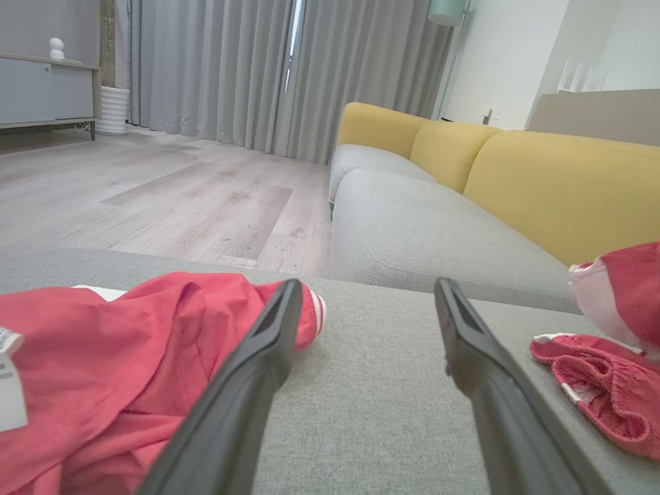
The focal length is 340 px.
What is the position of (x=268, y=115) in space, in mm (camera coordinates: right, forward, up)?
(-603, 3496, 1314)

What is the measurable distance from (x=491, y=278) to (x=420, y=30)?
3391 millimetres

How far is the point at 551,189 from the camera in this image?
3.235 feet

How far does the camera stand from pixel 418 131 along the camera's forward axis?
2641mm

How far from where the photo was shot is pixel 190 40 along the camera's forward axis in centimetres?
327.5

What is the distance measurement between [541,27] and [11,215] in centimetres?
253.5

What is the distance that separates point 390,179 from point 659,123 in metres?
0.906

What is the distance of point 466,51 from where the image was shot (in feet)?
9.104

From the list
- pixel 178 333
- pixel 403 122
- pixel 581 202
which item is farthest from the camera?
pixel 403 122

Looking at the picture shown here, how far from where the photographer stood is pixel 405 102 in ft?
11.225

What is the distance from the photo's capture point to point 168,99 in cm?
342.8

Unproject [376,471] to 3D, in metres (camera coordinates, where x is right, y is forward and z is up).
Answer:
(0.027, 0.191, -0.134)

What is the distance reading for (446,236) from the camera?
736 mm

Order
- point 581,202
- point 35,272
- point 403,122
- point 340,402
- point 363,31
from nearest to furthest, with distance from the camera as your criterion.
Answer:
point 340,402 < point 35,272 < point 581,202 < point 403,122 < point 363,31

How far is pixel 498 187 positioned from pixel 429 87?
2.501m

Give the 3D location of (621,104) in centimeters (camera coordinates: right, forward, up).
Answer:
(106.9, 112.4, 53.1)

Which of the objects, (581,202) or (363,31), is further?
(363,31)

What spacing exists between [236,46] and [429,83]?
1.885 meters

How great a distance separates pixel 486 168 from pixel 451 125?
701 mm

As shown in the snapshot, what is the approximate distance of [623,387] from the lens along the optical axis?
0.782 feet

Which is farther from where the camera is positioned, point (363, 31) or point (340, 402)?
point (363, 31)

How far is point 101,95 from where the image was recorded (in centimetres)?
264.2

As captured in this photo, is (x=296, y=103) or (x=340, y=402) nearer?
(x=340, y=402)
